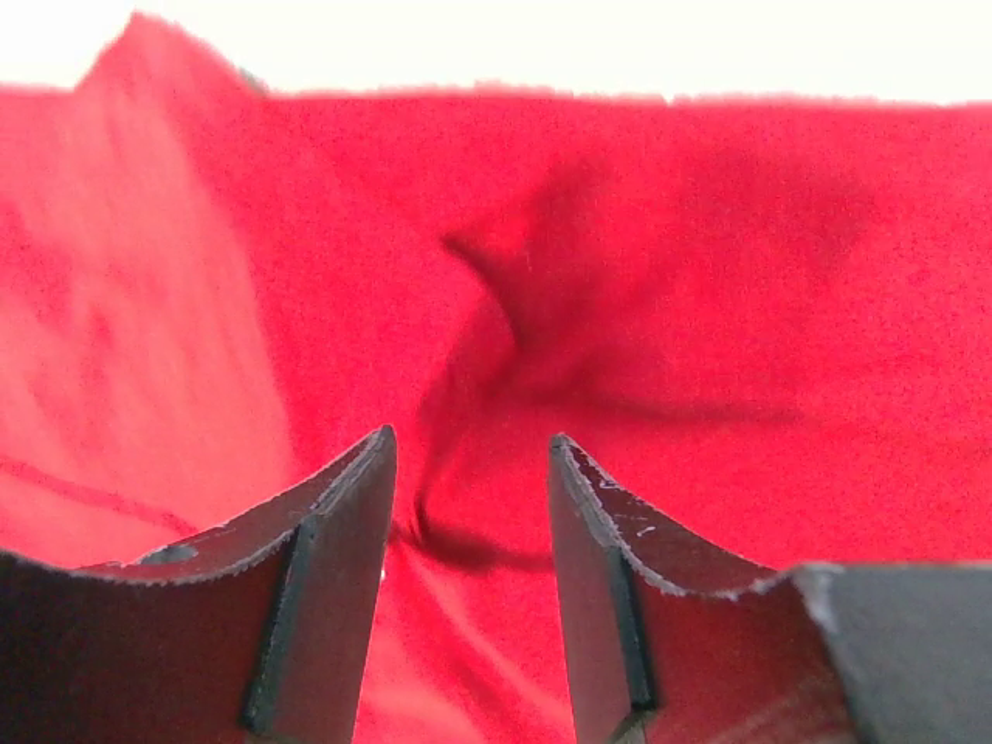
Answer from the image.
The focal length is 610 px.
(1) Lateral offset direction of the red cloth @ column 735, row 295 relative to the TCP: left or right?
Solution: right
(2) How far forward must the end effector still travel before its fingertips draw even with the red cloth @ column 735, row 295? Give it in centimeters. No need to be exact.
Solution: 5
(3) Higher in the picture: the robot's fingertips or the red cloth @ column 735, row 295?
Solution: the red cloth @ column 735, row 295
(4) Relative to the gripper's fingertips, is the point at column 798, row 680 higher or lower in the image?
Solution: lower
